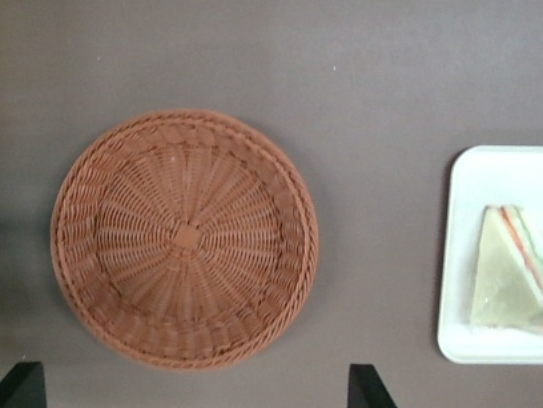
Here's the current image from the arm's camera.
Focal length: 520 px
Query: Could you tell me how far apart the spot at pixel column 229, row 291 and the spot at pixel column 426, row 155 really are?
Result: 27.9 cm
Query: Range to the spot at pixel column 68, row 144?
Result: 58.6 cm or so.
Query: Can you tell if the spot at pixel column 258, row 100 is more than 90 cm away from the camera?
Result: no
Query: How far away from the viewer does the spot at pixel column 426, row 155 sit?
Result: Roughly 61.1 cm.
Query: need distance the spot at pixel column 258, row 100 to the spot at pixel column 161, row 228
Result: Estimated: 18.4 cm.
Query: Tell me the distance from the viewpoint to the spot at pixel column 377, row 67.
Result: About 59.1 cm from the camera.
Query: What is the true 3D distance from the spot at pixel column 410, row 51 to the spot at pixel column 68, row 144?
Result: It's about 40.5 cm.
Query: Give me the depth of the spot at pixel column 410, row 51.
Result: Somewhere near 59.0 cm.
